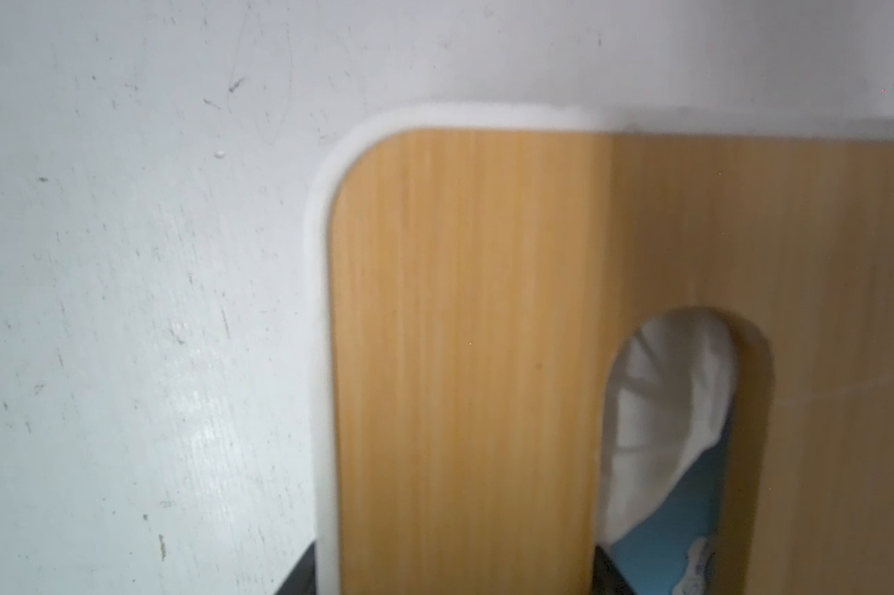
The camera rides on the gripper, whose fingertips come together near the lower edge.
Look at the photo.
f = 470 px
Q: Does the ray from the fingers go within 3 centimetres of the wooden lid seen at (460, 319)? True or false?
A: False
